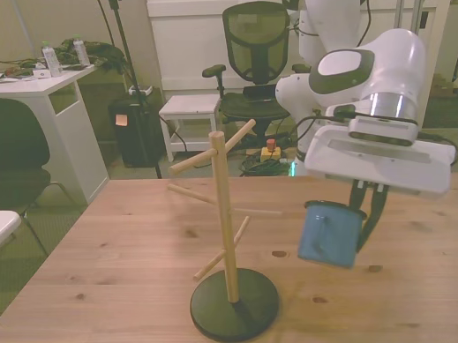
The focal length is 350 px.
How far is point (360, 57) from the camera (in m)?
0.523
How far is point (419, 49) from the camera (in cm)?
51.4
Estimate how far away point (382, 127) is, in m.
0.493
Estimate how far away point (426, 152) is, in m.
0.481
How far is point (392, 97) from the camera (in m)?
0.489
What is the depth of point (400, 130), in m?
0.487
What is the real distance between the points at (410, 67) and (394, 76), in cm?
2.7
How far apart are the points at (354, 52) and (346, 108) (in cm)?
9.5
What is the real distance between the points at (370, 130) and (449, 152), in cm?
10.9
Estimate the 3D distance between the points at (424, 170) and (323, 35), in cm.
38.0
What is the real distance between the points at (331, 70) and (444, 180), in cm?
23.6
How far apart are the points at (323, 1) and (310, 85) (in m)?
0.199
